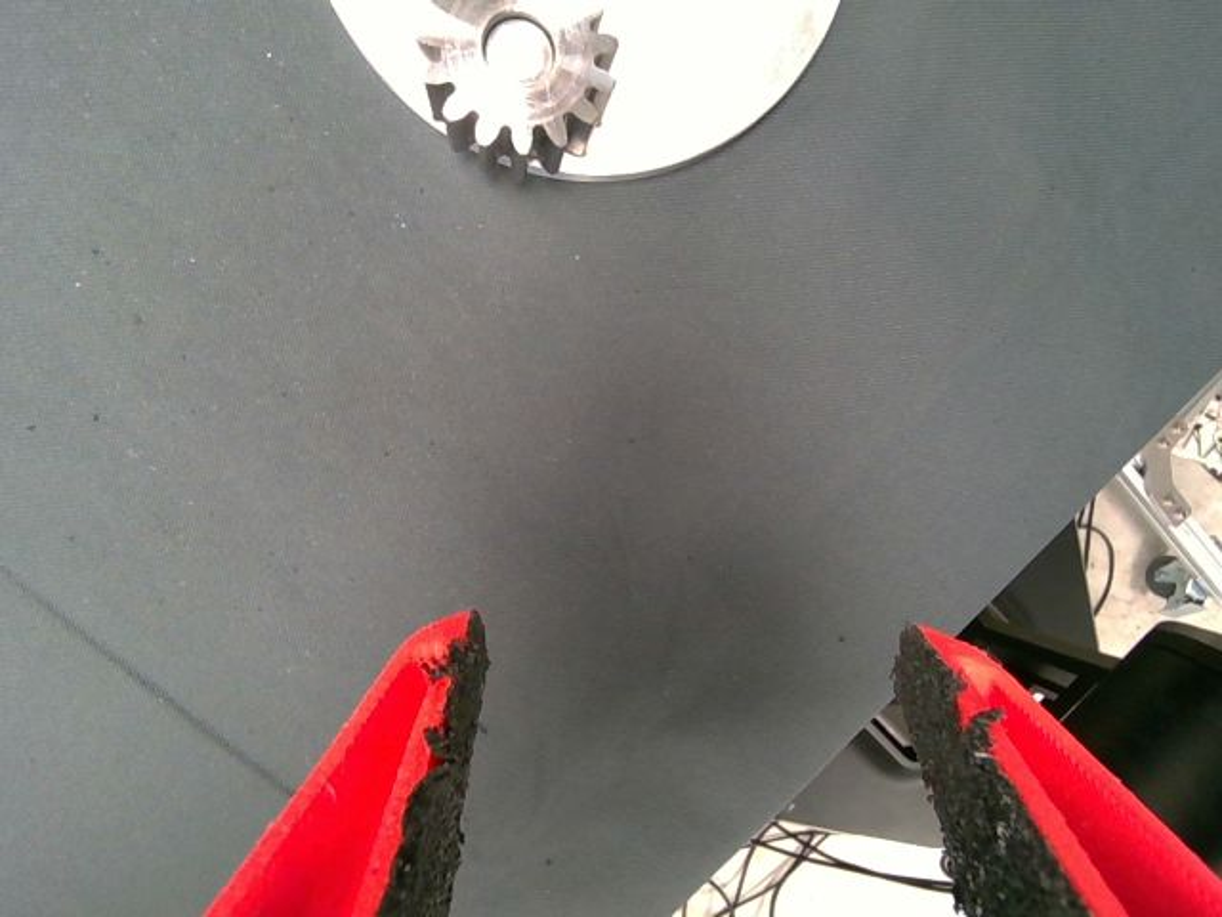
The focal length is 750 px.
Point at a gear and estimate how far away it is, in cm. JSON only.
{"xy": [520, 85], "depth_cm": 17.5}
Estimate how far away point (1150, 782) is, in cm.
41.5
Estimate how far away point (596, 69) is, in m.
0.176
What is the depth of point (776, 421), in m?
0.208
